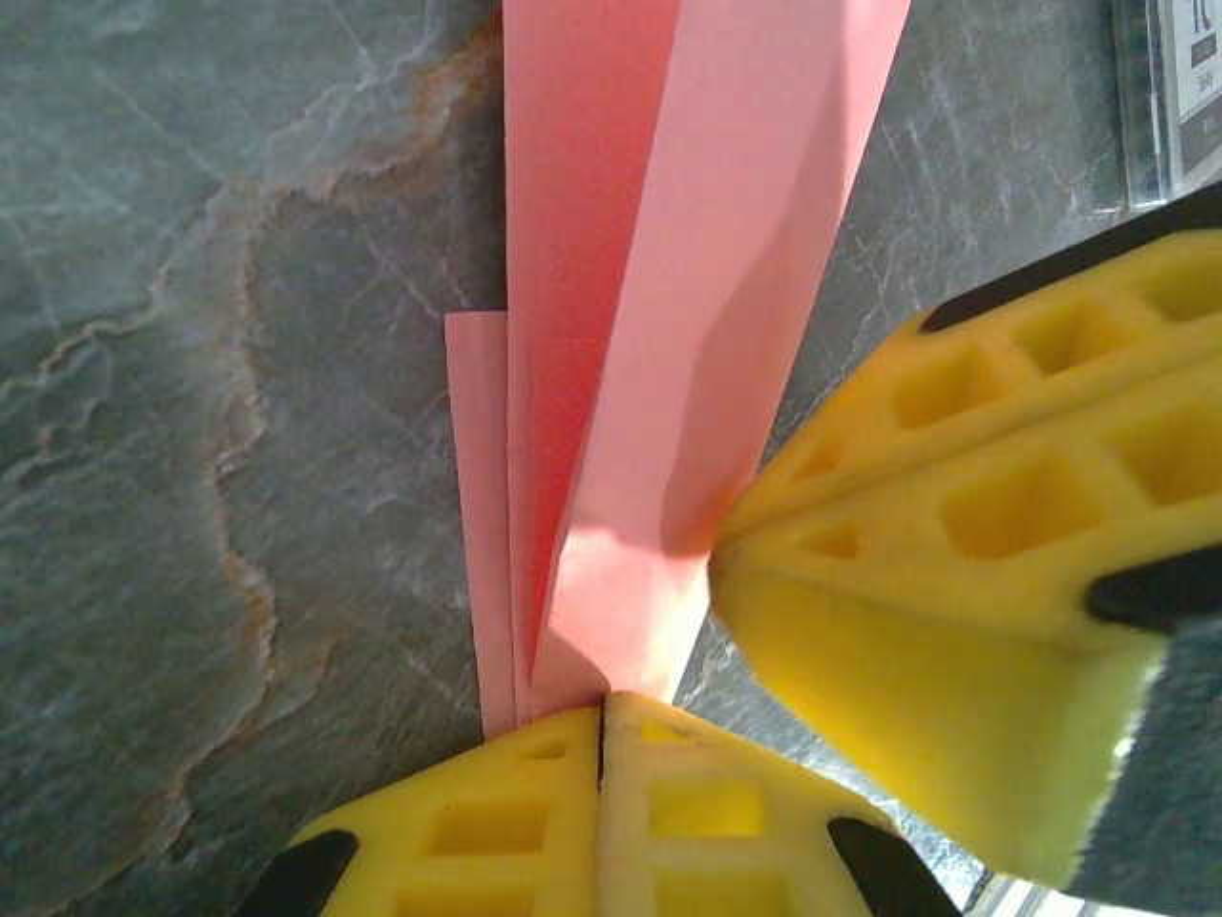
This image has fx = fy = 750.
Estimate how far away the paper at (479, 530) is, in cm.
8.3
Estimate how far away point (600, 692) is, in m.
0.092
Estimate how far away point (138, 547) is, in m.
0.063
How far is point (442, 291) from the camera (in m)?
0.078
